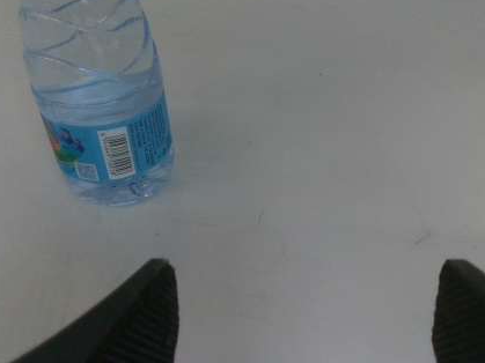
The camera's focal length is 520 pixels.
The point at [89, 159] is 4.0cm above the table.
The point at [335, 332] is 0.0cm above the table.
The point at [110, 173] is 2.9cm above the table.
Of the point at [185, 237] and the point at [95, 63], the point at [185, 237] is lower.
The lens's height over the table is 21.2cm.
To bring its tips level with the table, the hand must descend 11.3cm.
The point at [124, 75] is 8.4cm above the table.
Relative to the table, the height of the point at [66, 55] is 9.7cm.
